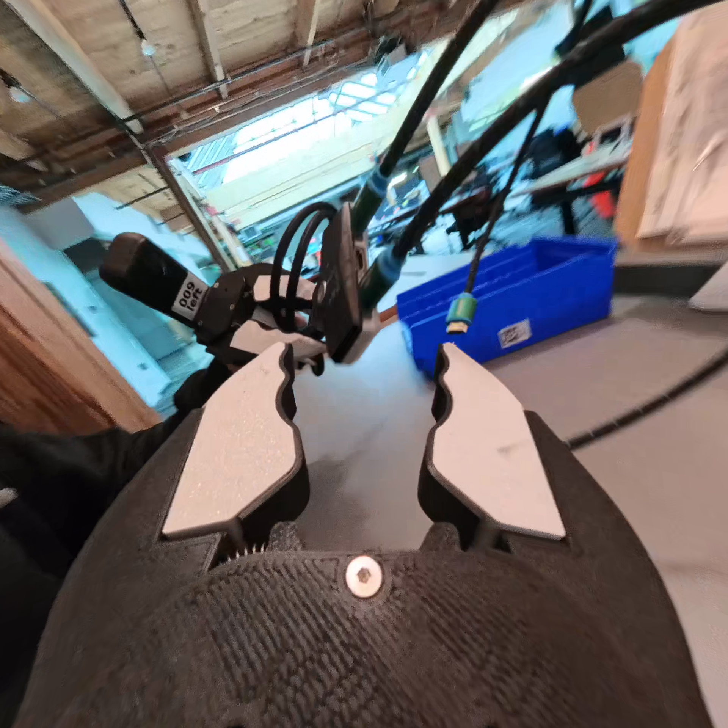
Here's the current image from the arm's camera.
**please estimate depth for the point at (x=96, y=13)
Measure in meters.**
Depth: 2.692m.

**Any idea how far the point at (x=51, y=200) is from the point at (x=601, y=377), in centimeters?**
approx 606.9cm

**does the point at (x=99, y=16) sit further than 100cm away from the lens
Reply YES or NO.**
YES

